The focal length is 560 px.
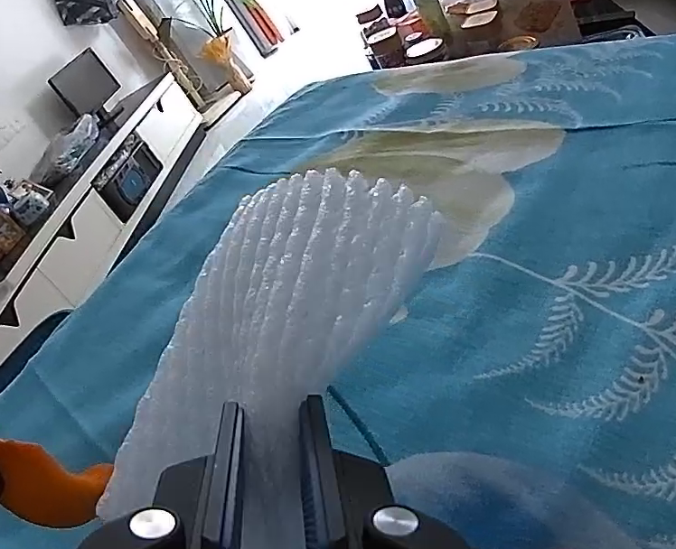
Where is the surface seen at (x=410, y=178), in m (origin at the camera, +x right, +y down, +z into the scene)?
(0.038, -0.049, 0.282)

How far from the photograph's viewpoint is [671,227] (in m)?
0.182

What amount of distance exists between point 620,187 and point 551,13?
2.918 ft

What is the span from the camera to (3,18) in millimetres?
2174

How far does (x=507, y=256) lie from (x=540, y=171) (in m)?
0.056

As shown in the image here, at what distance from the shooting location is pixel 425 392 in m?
0.186

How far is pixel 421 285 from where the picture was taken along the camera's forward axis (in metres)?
0.227

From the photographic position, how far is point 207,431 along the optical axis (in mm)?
131

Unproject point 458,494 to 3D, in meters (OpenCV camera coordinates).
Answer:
(0.037, 0.064, 0.153)

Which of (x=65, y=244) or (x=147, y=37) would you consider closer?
(x=65, y=244)

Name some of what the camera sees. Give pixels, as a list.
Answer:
- foam net [308, 282]

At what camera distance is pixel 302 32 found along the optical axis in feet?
11.869

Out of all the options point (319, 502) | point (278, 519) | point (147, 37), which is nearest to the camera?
point (319, 502)

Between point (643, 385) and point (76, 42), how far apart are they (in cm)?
320.5

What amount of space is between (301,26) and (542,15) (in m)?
3.126

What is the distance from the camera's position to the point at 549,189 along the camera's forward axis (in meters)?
0.230

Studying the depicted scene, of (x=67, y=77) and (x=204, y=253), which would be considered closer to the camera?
(x=204, y=253)

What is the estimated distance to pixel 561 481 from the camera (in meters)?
0.140
